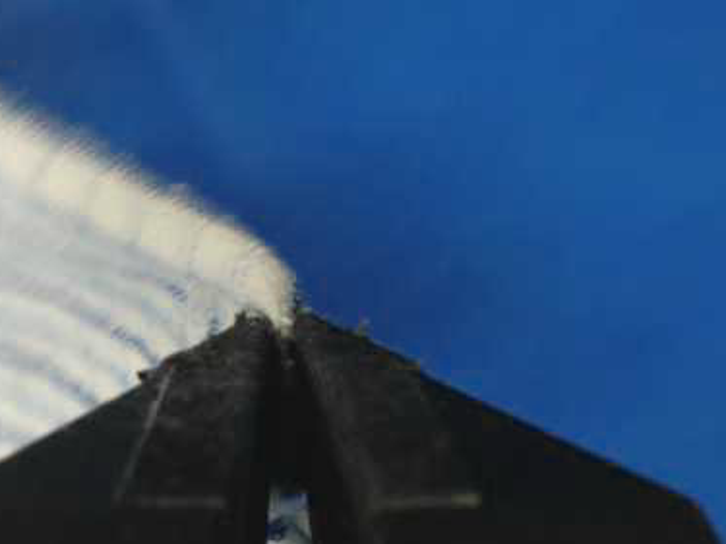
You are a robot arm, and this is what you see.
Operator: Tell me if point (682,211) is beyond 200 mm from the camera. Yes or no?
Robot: Yes
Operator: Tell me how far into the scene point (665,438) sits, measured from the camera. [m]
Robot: Roughly 0.345 m
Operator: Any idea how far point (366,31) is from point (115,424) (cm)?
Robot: Roughly 29.7 cm
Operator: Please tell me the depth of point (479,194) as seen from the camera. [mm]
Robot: Roughly 370 mm
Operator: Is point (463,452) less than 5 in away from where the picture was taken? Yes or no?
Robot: Yes
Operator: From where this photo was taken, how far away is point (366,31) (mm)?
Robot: Roughly 388 mm
